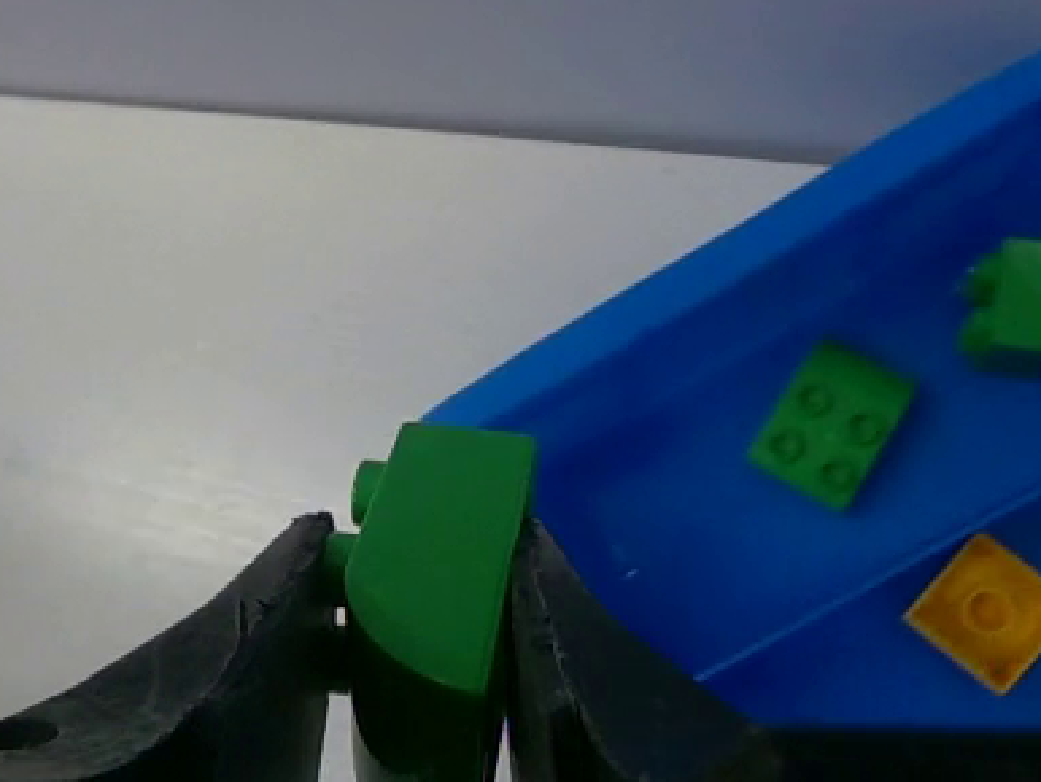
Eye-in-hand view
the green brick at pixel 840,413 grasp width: 3.1 centimeters
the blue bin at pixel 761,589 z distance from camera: 32.7 centimeters
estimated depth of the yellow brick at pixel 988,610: 29.0 centimeters
